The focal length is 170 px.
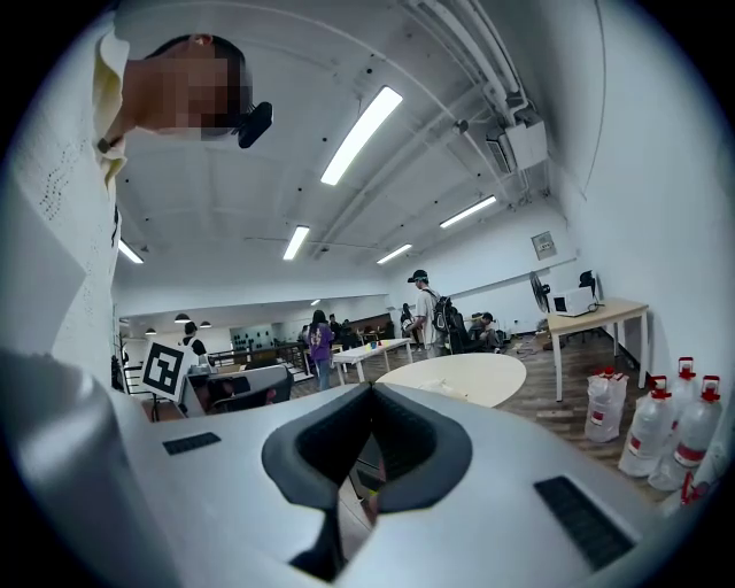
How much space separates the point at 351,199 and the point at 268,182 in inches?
75.12

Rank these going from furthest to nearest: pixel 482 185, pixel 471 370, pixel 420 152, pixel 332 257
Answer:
1. pixel 332 257
2. pixel 482 185
3. pixel 420 152
4. pixel 471 370

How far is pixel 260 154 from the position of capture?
2.19 metres

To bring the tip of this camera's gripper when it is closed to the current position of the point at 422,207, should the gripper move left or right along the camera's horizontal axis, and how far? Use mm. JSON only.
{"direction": "right", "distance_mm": 1471}

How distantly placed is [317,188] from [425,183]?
7.955 ft

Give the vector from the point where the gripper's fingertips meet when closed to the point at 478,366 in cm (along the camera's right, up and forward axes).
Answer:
(91.7, -51.0, 112.4)

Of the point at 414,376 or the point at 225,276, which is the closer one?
the point at 414,376

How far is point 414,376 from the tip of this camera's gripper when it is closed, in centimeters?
151.3

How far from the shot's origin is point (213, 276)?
3.95m

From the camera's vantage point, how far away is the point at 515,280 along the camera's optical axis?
14.015ft

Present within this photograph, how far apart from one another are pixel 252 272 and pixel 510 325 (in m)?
8.19

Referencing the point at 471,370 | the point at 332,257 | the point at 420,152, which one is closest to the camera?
the point at 471,370

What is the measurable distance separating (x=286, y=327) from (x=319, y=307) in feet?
5.68

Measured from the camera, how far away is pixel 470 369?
124.4 cm

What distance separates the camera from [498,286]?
4.70 metres

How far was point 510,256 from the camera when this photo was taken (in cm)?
424.5

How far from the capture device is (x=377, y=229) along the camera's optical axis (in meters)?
5.12

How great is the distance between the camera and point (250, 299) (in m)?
4.57

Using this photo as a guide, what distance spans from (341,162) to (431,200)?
3106mm

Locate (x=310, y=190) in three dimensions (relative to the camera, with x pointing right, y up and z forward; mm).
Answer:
(-1254, 2376, 3286)

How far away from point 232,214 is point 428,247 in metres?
6.58

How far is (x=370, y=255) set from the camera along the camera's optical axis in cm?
683.3

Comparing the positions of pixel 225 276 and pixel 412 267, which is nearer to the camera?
pixel 225 276

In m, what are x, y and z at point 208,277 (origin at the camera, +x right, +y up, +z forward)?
(-4.564, 0.619, 3.860)

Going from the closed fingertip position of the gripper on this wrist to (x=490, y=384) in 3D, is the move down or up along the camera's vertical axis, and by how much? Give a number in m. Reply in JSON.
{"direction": "down", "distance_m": 0.484}

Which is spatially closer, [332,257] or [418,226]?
[418,226]

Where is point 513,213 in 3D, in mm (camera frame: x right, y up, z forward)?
(4343, 2566, 3911)
